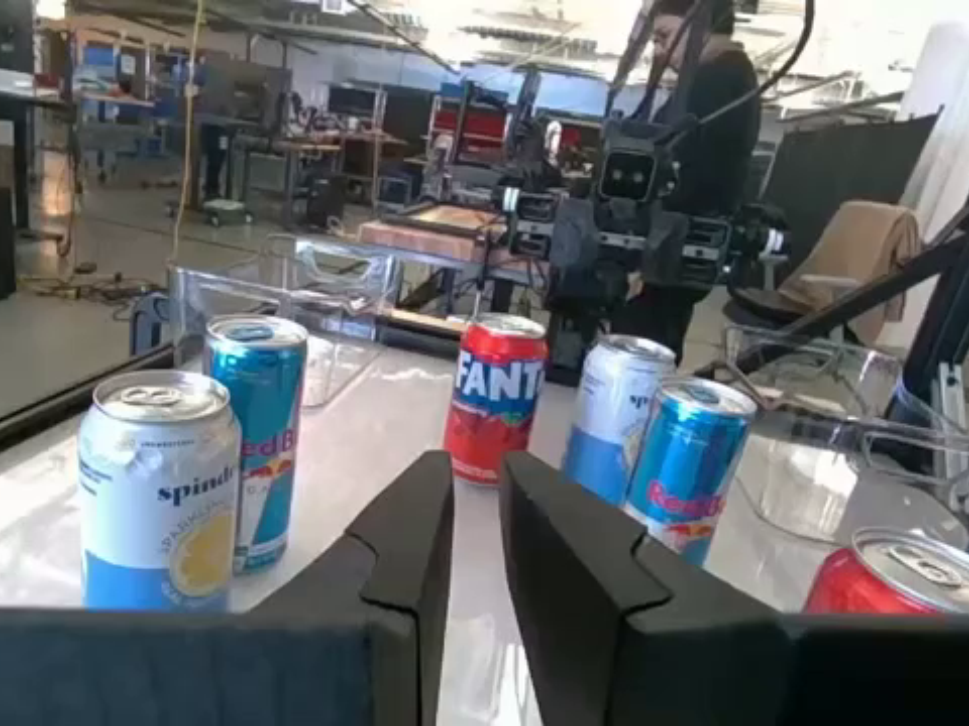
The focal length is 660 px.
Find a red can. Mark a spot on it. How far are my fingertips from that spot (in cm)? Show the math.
Where the fingertips would meet: pixel (485, 483), depth ≈ 11.0 cm
Red can: pixel (503, 343), depth ≈ 46.5 cm
Ahead = object depth - fingertip depth = 46.5 - 11.0 = 35.5 cm
Right of the fingertips ≈ 4.6 cm
Down from the fingertips ≈ -3.7 cm
Distance = sqrt(ahead^2 + right^2 + down^2) = sqrt(35.5^2 + 4.6^2 + (-3.7)^2) = 36.0 cm
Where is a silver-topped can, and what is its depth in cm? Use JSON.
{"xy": [158, 430], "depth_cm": 25.8}
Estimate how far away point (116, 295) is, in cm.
373.7
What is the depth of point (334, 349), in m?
0.743
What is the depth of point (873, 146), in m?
3.333
